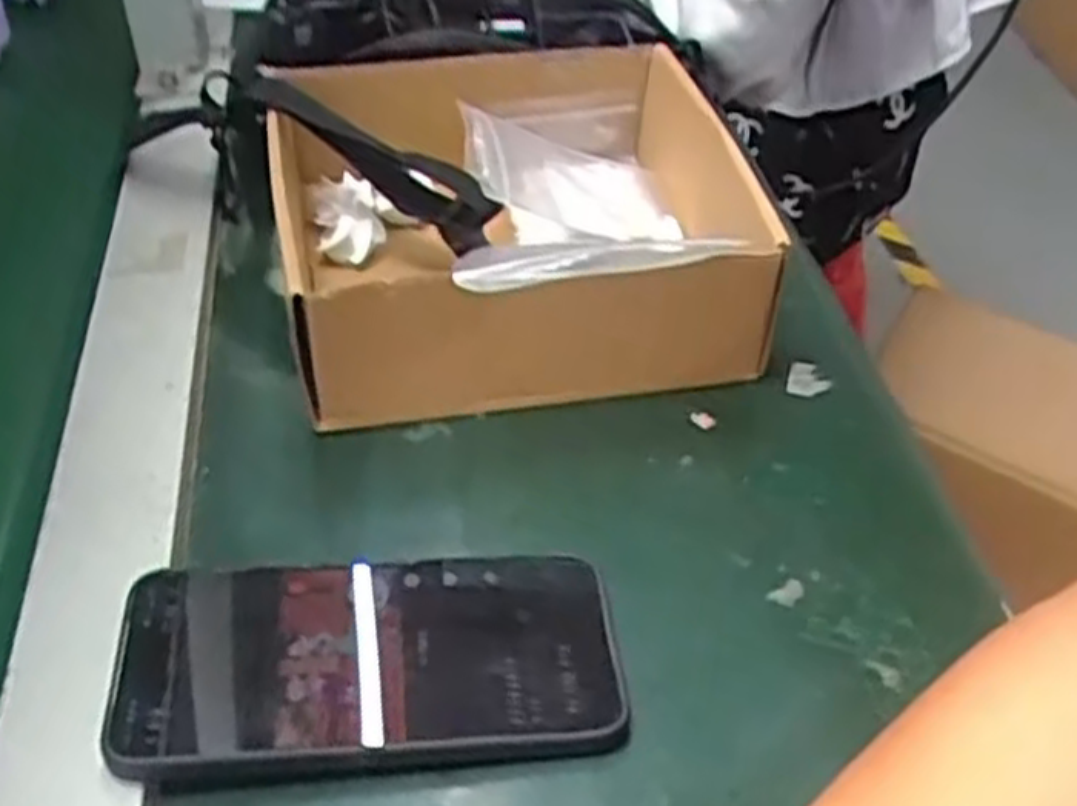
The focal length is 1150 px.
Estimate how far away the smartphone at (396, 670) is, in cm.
38.3
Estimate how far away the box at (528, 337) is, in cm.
53.7
